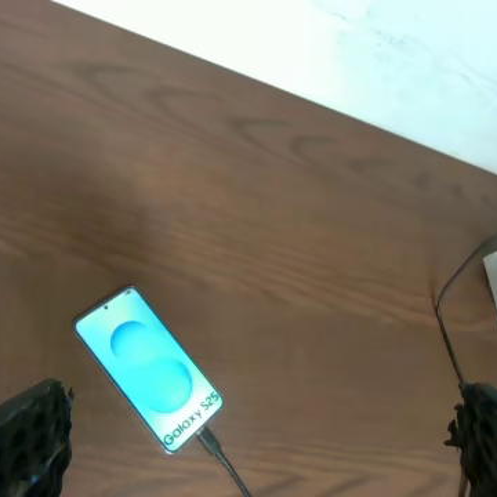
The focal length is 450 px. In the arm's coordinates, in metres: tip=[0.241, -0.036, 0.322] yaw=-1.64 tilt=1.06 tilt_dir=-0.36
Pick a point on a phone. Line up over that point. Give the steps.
Phone: at (174, 399)
Spot straight below the gripper: (69, 480)
Gap right in the picture ≈ 0.074 m
Gap up in the picture ≈ 0.068 m
Picture right, in the arm's axes = (cos(yaw), sin(yaw)) = (cos(-1.64), sin(-1.64)) = (-0.069, -0.998)
Picture up, in the arm's axes = (-sin(yaw), cos(yaw)) = (0.998, -0.069)
Move = gap right × picture right + gap up × picture up = 0.074 × (-0.069, -0.998) + 0.068 × (0.998, -0.069) = (0.063, -0.079) m
Target = tip + move = (0.241, -0.036) + (0.063, -0.079) = (0.304, -0.115) m
Distance to move = √(0.063² + (-0.079)²) = 0.101 m
Lined up already (within 0.02 m)? 0.101 ≥ 0.02, so no
